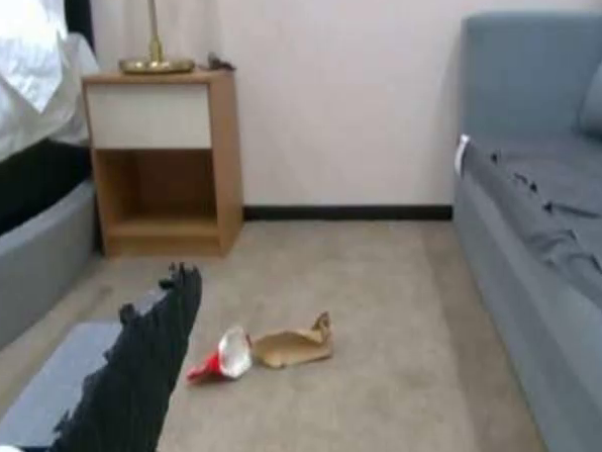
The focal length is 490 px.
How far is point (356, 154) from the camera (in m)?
1.87
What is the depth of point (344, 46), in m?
1.77
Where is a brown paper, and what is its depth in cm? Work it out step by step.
Position in the image: (287, 348)
Opposite edges: (258, 361), (331, 333)
Apparent size = sqrt((331 - 258)^2 + (361 - 333)^2) = 78 px
Real size: about 17.3 cm
Distance = focal length * real size / apparent size = 490 * 17.3 / 78 = 108.7 cm
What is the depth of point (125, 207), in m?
1.72
